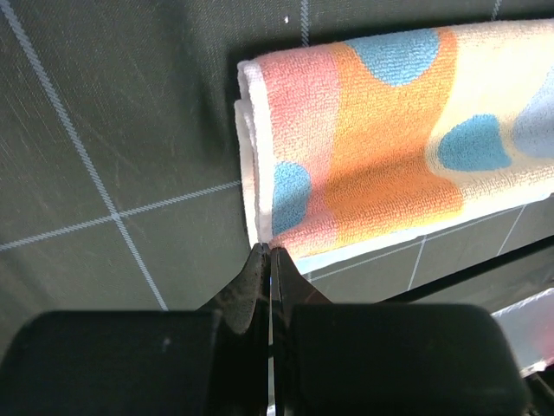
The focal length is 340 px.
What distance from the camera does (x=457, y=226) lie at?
0.943 feet

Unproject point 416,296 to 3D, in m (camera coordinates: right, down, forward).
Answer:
(0.142, 0.089, 0.346)

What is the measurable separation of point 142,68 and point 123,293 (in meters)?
0.13

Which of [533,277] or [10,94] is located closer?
[10,94]

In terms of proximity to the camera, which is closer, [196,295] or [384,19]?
[384,19]

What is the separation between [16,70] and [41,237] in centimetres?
7.9

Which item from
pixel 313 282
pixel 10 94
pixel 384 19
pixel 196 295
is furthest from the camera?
pixel 313 282

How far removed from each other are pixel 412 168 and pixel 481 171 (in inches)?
1.55

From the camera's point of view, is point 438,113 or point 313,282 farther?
point 313,282

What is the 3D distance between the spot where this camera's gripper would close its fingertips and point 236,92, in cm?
7.2

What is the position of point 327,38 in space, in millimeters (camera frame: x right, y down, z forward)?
(22, -76, 150)

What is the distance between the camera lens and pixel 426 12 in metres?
0.16

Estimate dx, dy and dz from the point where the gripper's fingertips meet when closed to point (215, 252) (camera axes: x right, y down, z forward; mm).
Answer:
(-35, 8, 60)

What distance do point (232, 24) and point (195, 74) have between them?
0.03 metres

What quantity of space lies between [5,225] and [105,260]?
48mm

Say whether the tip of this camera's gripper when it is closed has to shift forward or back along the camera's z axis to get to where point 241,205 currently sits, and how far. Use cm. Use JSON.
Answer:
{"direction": "forward", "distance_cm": 4.4}

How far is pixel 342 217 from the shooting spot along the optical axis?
0.16 meters

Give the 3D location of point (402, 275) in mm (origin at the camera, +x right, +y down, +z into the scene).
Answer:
(113, 59, 307)

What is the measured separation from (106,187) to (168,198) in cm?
2.9

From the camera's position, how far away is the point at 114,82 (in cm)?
13.3

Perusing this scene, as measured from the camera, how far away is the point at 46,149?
0.457 ft

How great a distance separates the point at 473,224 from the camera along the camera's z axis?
0.968 feet

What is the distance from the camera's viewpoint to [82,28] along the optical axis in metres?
0.12

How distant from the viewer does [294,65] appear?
133mm

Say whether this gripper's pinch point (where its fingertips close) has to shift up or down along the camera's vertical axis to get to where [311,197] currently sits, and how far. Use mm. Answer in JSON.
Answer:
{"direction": "up", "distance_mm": 24}

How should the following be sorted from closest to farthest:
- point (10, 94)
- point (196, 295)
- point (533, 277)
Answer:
point (10, 94) → point (196, 295) → point (533, 277)

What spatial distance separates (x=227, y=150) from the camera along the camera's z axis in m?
0.17
